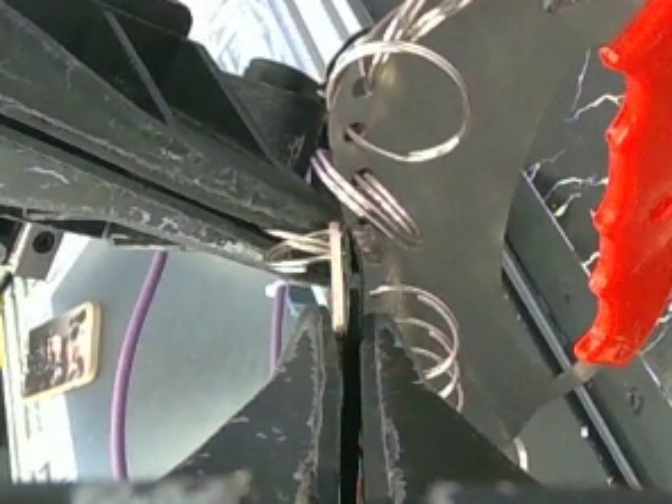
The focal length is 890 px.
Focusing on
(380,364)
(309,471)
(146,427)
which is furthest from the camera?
(146,427)

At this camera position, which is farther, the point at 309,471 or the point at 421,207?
the point at 421,207

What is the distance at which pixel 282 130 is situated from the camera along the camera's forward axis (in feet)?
0.652

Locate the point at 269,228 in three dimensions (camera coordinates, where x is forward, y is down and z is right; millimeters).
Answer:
(160, -4, -12)

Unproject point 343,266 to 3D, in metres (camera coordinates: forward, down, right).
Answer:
(0.145, 0.002, 0.001)

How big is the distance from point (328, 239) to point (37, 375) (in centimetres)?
79.1

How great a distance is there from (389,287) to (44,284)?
0.844m

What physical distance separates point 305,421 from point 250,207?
2.66 inches

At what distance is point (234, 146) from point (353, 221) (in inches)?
1.63

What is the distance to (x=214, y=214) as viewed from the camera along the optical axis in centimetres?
16.2

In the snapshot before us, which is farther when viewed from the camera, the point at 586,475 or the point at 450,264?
the point at 586,475

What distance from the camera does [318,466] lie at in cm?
8.4

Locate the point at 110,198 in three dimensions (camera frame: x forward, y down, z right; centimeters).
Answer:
(16.1, -1.0, -4.0)

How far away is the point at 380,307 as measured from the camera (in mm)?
163

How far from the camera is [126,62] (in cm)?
18.5

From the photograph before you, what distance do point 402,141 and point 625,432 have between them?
0.301 metres

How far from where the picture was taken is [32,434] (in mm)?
884

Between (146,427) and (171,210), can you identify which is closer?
(171,210)

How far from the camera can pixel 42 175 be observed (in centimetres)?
16.1

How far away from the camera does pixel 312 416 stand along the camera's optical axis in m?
0.098

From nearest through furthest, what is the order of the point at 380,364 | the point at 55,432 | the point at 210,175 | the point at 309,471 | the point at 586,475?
the point at 309,471 < the point at 380,364 < the point at 210,175 < the point at 586,475 < the point at 55,432

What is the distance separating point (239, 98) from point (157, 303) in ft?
1.874

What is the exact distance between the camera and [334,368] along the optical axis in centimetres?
11.4
